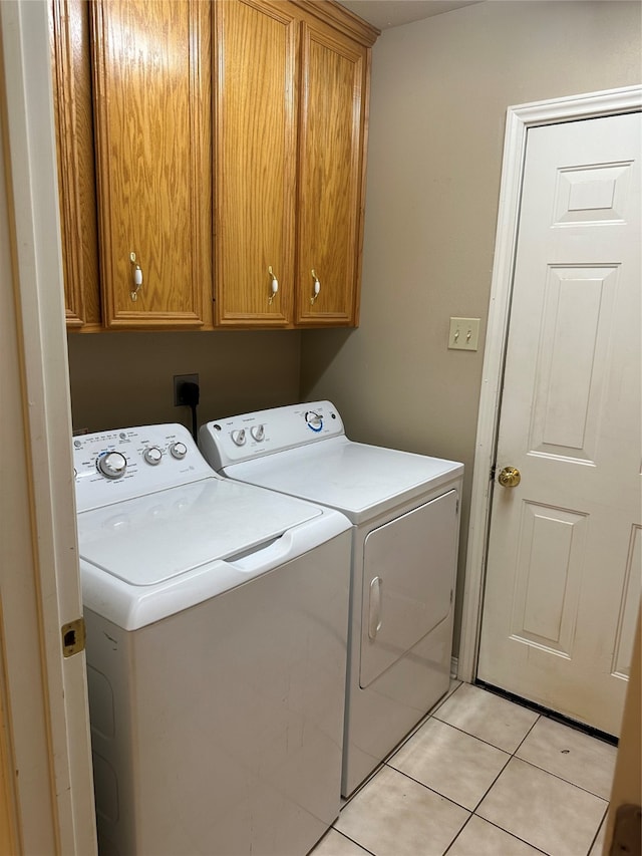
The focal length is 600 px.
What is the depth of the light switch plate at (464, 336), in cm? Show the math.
Edges: (464, 317), (464, 351)
True size ≈ 12.2 cm
Size in the image = 351 - 317 = 34 px
Distance = focal length × true size / size in the image = 600 × 12.2 / 34 = 215.3 cm
